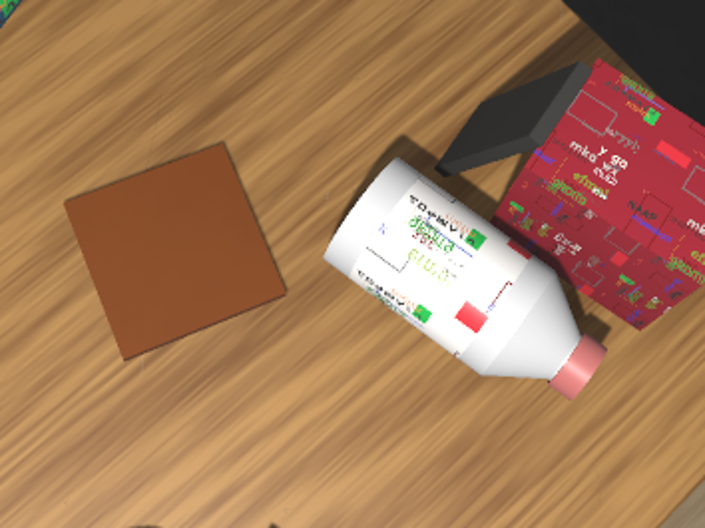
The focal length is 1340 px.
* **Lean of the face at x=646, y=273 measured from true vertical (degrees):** 0
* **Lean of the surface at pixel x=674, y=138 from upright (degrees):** 90
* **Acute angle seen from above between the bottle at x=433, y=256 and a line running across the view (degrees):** 36
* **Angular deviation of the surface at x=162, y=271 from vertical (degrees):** 90
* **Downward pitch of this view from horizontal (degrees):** 75
